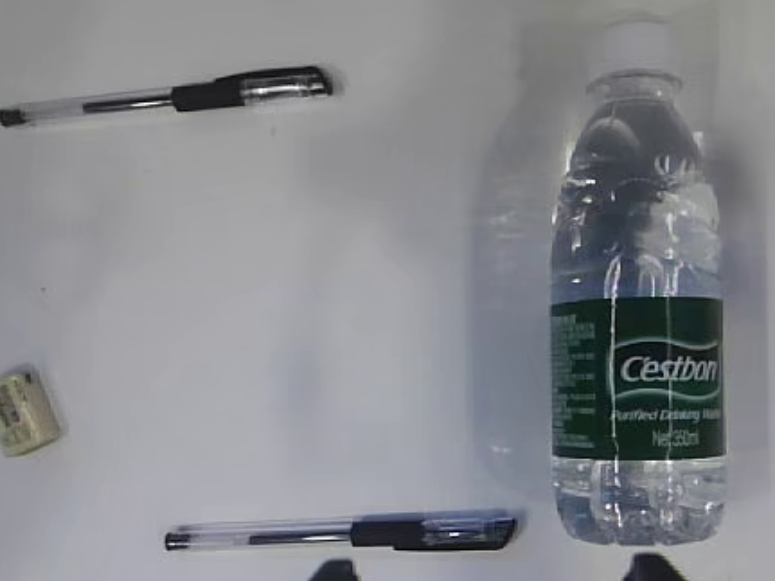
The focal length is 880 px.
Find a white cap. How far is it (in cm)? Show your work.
Pixel: (635, 44)
Edges: (596, 49), (677, 45)
Size in pixels = sqrt((677 - 596)**2 + (49 - 45)**2) = 81 px
True size ~ 2.7 cm
Distance from the camera = focal length * true size / size in pixels = 880 * 2.7 / 81 = 29.3 cm
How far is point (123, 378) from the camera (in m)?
0.386
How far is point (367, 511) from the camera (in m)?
0.366
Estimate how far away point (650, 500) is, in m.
0.288
